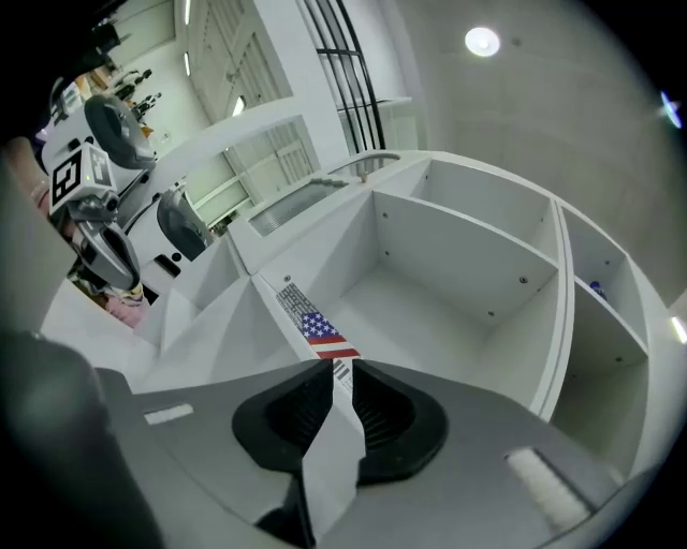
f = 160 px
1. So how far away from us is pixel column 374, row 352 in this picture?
362 mm
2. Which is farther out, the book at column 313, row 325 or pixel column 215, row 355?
pixel column 215, row 355
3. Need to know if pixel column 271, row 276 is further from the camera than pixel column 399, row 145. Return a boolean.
false
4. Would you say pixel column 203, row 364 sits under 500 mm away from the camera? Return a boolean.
true
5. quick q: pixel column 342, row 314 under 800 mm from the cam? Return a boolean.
true
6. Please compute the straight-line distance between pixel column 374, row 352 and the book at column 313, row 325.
226 mm
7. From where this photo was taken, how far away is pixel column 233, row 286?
261 mm
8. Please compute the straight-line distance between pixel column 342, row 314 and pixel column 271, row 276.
229 mm
